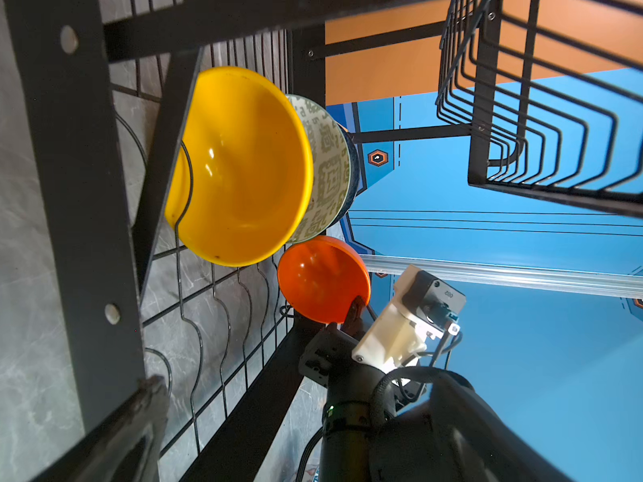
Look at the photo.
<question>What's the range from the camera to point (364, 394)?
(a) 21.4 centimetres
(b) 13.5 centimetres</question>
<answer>(a) 21.4 centimetres</answer>
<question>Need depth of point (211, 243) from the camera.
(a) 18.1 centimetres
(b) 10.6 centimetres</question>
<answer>(a) 18.1 centimetres</answer>
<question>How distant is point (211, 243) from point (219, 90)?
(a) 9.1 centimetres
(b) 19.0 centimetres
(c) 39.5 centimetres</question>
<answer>(a) 9.1 centimetres</answer>
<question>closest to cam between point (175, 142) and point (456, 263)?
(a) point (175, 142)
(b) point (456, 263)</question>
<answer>(a) point (175, 142)</answer>
